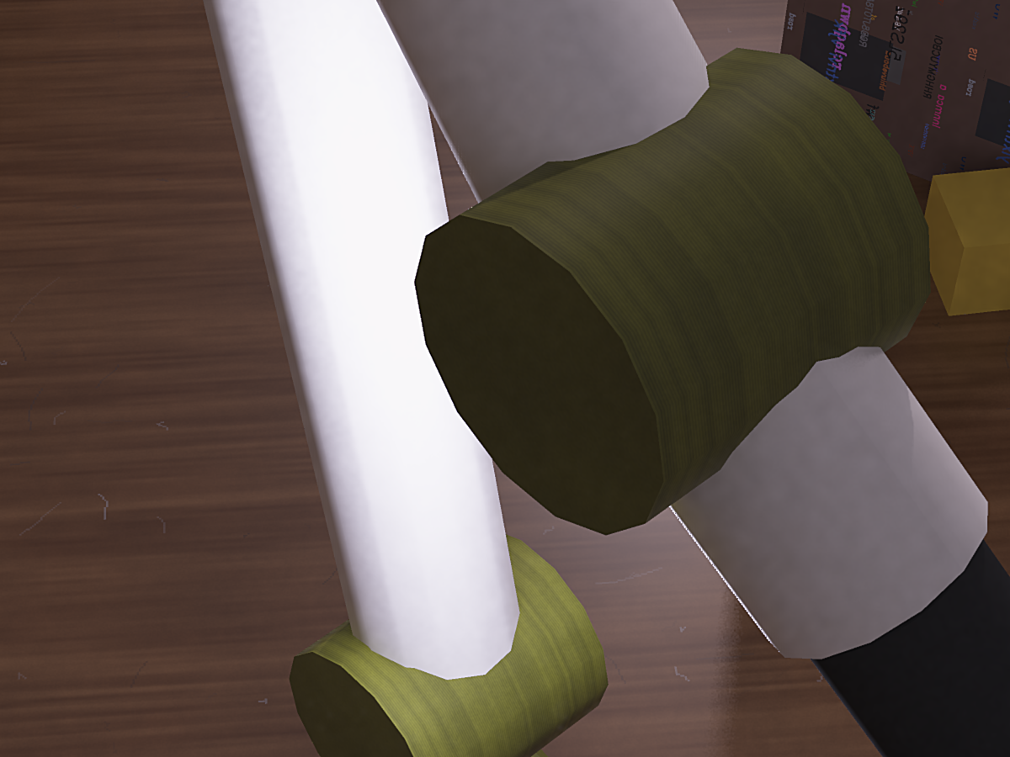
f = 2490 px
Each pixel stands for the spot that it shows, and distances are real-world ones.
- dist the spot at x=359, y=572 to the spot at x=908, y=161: 44.6 cm.
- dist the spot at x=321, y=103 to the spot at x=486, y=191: 14.9 cm.
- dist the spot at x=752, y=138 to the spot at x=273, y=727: 46.6 cm.
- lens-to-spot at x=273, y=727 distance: 85.6 cm.
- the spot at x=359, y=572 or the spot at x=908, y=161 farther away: The spot at x=908, y=161.
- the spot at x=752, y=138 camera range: 43.7 cm.
